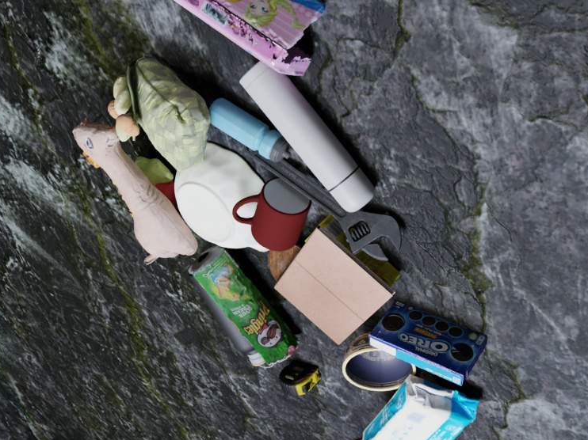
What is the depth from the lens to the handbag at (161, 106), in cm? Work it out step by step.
Edge pixels: (116, 78), (202, 160)
Actual span parallel to the image plane ≈ 16.6 cm
Span in pixels = √((202 - 116)² + (160 - 78)²) = 119 px
Focal length ≈ 730 px
Distance = focal length · actual span / span in pixels = 730 · 16.6 / 119 = 101.8 cm
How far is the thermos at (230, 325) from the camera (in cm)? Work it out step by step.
Edge pixels: (195, 286), (262, 366)
Actual span parallel to the image plane ≈ 18.7 cm
Span in pixels = √((262 - 195)² + (366 - 286)²) = 104 px
Distance = focal length · actual span / span in pixels = 730 · 18.7 / 104 = 131.3 cm
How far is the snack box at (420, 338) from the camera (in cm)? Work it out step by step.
Edge pixels: (381, 318), (476, 362)
Actual span parallel to the image plane ≈ 15.1 cm
Span in pixels = √((476 - 381)² + (362 - 318)²) = 105 px
Distance = focal length · actual span / span in pixels = 730 · 15.1 / 105 = 105.0 cm
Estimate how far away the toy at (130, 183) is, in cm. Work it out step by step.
Edge pixels: (97, 124), (174, 257)
Actual span parallel to the image plane ≈ 24.6 cm
Span in pixels = √((174 - 97)² + (257 - 124)²) = 154 px
Distance = focal length · actual span / span in pixels = 730 · 24.6 / 154 = 116.6 cm
